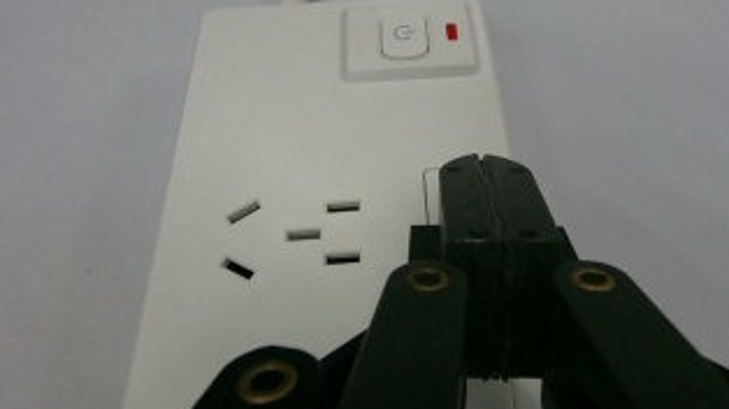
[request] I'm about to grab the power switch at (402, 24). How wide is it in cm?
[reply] Best guess: 1.3cm.
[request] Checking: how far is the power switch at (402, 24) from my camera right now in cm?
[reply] About 14.5cm from the camera.
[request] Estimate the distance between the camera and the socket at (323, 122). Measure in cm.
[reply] About 13.0cm.
